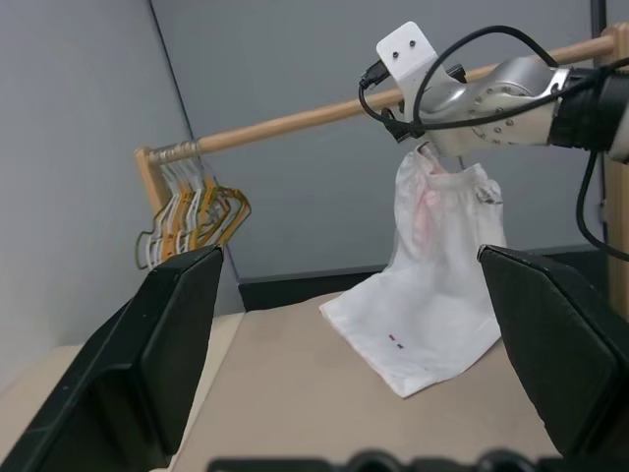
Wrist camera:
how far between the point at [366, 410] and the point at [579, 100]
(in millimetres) My estimate is 344 mm.
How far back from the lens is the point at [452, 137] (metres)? 0.358 m.
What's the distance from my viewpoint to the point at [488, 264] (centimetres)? It's roughly 10.0 cm from the lens.
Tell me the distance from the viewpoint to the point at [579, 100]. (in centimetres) Approximately 28.0 cm.
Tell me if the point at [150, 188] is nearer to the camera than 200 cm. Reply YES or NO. YES
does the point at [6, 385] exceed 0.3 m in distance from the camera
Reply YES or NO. YES
